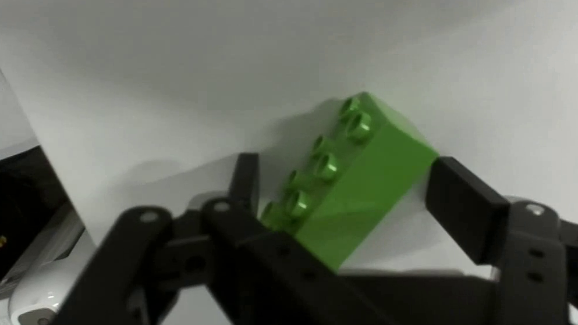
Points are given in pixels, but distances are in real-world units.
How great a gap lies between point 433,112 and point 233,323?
0.096 m

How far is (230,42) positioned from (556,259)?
4.17 inches

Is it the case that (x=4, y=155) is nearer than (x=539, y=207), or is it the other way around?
(x=539, y=207)

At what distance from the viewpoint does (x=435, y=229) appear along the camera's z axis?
0.560ft

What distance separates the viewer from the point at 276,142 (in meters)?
0.153

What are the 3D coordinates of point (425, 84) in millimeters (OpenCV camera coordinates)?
(46, -27, 146)

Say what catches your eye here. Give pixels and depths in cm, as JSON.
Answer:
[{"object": "green block", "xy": [362, 187], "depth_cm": 13.2}]

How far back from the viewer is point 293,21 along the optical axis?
0.136 metres

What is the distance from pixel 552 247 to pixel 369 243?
79mm

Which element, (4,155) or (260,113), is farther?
(4,155)

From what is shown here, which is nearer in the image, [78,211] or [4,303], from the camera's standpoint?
[78,211]

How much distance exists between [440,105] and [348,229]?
0.176ft

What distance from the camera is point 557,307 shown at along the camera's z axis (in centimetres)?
7.8

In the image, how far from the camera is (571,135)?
15.6 centimetres

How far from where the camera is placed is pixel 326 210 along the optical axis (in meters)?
0.135

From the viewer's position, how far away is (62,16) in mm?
133

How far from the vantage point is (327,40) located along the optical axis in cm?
13.9

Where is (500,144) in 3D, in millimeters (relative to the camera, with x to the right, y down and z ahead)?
(75, -7, 156)
